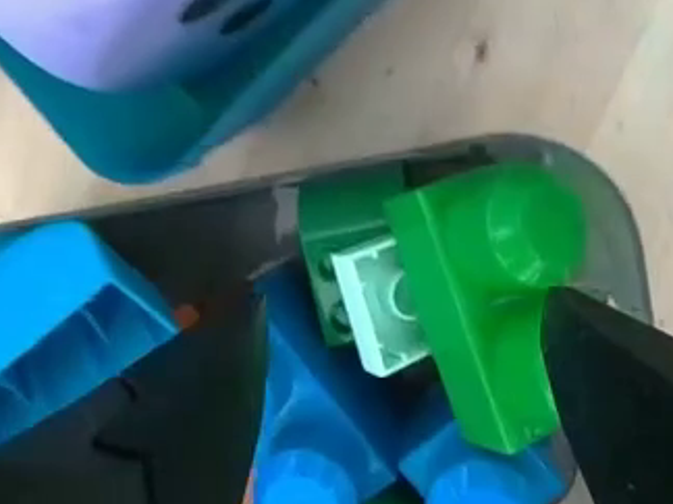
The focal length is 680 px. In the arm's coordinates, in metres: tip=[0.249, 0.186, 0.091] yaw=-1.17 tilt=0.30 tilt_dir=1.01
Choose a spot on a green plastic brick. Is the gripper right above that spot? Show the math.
Green plastic brick: at (489, 301)
Going straight down, the gripper lands at: (415, 264)
Offset right in the picture ≈ 0.015 m
Offset up in the picture ≈ -0.008 m
Picture right, in the arm's axes = (cos(yaw), sin(yaw)) = (cos(-1.17), sin(-1.17)) = (0.390, -0.921)
Picture up, in the arm's axes = (-sin(yaw), cos(yaw)) = (0.921, 0.390)
Move = offset right × picture right + offset up × picture up = 0.015 × (0.390, -0.921) + (-0.008) × (0.921, 0.390) = (-0.002, -0.017) m
Target = tip + move = (0.249, 0.186) + (-0.002, -0.017) = (0.247, 0.169) m
Distance to move = √((-0.002)² + (-0.017)²) = 0.017 m
Lined up (within 0.02 m)? 0.017 < 0.02, so yes
